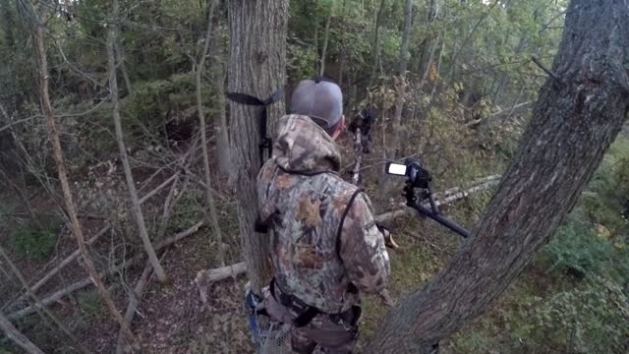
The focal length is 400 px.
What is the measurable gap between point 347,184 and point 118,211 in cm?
585

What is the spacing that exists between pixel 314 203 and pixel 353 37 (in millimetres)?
5802

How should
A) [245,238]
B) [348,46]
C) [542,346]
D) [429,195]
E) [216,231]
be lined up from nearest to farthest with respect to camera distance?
1. [429,195]
2. [245,238]
3. [542,346]
4. [216,231]
5. [348,46]

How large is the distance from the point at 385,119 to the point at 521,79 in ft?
8.25

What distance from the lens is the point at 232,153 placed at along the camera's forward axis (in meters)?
3.08

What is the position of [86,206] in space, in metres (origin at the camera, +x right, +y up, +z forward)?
(-4.36, -0.56, 7.72)

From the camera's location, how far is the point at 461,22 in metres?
6.21

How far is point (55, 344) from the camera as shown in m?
6.30

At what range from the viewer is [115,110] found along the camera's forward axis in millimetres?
5574

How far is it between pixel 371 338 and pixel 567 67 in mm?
2315

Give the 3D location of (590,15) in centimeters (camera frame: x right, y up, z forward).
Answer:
(122, 71, 178)

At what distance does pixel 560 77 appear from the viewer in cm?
185

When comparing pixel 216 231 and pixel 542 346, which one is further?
pixel 216 231

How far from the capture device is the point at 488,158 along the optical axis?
7359 mm

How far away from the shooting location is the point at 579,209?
22.2 ft

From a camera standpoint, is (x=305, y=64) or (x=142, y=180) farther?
(x=142, y=180)

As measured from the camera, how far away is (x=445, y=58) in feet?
25.1

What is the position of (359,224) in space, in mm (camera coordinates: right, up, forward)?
(245, -262, 2209)

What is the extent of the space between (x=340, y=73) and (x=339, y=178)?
6.80 meters

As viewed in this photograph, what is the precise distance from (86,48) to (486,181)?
25.2ft

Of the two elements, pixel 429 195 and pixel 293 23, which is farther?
pixel 293 23

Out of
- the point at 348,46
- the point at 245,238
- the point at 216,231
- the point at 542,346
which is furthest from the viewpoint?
the point at 348,46

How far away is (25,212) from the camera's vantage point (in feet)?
27.7
